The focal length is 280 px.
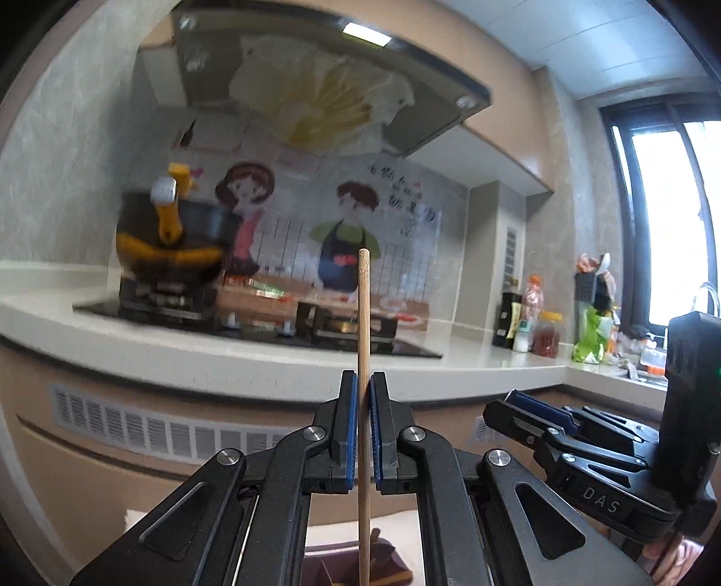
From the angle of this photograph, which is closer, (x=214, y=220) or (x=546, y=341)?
(x=214, y=220)

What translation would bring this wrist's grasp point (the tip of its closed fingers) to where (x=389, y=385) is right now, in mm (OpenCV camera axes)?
(39, 78, 249)

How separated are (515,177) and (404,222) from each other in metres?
0.505

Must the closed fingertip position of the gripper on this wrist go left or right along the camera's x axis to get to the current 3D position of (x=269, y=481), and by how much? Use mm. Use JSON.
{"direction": "left", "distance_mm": 23}

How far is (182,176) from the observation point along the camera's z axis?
39.3 centimetres

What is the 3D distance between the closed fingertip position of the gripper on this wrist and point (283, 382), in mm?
221

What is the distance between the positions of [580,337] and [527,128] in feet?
2.837

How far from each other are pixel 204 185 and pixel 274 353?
73.1 cm

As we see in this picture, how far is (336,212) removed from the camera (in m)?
0.927

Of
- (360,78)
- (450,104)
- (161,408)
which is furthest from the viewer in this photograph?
(450,104)

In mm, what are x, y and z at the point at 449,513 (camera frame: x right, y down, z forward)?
(20, 47, 47)

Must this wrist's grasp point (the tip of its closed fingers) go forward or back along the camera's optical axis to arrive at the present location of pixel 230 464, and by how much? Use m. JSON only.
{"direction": "back", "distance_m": 0.069}

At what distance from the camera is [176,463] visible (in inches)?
11.33

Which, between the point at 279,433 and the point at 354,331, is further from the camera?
the point at 354,331

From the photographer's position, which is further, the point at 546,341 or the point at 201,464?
the point at 546,341

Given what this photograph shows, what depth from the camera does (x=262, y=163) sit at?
2.656 ft

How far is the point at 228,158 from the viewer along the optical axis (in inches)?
30.02

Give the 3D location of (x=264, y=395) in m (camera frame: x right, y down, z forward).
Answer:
(-0.119, 0.111, 0.314)

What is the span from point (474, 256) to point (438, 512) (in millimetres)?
1169

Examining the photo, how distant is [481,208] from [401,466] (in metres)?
1.215

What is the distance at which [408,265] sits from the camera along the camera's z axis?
1.055 m

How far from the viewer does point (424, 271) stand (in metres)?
1.085

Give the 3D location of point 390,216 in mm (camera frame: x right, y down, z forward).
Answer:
(109, -334, 1007)

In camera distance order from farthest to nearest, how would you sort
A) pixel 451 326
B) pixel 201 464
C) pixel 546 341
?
pixel 451 326
pixel 546 341
pixel 201 464

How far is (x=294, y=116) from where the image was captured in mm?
645

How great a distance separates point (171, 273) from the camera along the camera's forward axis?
0.430 meters

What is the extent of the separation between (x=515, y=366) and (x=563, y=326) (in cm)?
52.9
